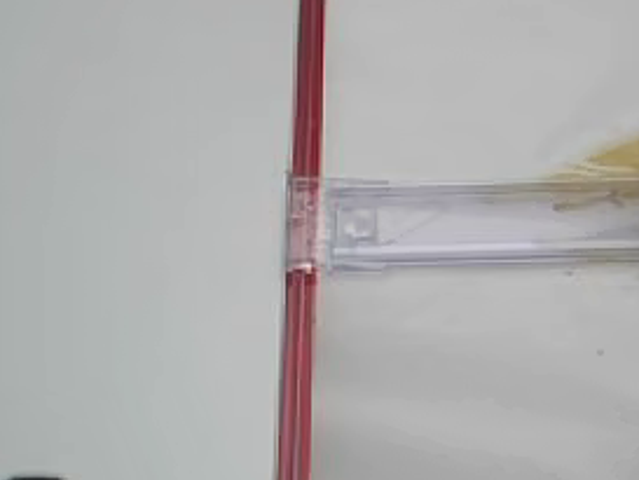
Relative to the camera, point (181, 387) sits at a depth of 13.0 inches.
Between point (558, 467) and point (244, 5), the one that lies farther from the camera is point (244, 5).
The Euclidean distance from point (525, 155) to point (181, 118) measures 4.5 inches.
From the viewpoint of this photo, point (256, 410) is 12.8 inches away.
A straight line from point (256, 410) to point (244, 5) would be 6.1 inches long.
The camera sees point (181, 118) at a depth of 15.1 inches.
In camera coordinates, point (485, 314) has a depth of 13.4 inches.
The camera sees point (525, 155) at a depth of 14.6 inches.
